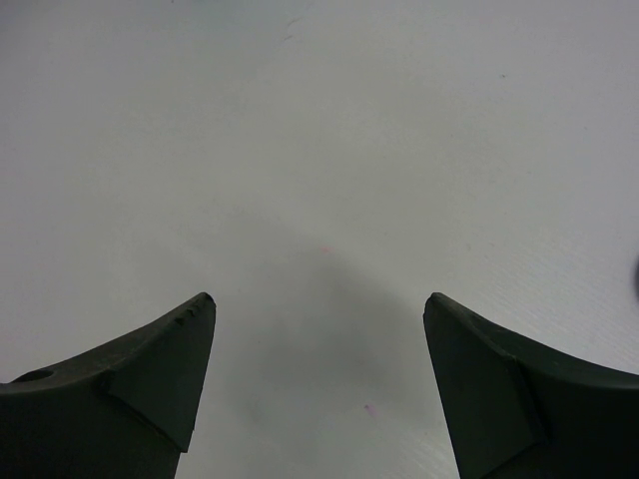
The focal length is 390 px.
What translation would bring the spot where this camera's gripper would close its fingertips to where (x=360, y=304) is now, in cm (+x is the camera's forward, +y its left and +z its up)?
(11.6, -2.7, -1.9)

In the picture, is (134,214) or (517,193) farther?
(134,214)

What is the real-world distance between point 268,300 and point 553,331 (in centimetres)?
18.5

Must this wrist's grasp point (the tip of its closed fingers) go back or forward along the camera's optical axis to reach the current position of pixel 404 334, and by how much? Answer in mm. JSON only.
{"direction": "forward", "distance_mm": 106}

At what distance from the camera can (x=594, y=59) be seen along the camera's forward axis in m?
0.276

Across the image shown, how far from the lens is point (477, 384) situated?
0.099 m

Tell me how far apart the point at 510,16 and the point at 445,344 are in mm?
290

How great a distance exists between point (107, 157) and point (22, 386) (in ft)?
1.062

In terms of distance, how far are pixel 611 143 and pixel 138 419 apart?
0.308 metres

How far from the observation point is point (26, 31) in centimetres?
40.6

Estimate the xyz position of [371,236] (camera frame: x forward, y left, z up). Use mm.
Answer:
(276, -33, 4)

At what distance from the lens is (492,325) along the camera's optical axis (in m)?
0.106

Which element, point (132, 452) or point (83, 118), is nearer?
point (132, 452)

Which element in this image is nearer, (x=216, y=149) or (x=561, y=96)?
(x=561, y=96)

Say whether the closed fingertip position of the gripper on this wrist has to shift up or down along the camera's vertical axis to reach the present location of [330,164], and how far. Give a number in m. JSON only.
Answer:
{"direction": "up", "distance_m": 0.082}

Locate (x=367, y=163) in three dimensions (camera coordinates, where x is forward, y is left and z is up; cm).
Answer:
(29.0, -3.2, 5.8)

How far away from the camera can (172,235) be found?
0.308m

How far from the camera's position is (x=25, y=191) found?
35.1 centimetres

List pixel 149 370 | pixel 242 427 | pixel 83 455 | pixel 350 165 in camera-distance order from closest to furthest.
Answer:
pixel 83 455, pixel 149 370, pixel 242 427, pixel 350 165

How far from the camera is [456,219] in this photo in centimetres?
26.7

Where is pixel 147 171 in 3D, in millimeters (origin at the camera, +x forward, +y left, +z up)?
(329, 149, 60)

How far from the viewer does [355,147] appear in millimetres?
296

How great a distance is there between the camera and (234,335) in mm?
277

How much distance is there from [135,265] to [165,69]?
182mm

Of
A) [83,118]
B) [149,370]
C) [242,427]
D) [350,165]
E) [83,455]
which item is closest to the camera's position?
[83,455]

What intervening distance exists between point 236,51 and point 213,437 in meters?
0.310

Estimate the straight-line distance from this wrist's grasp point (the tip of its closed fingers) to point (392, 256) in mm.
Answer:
130
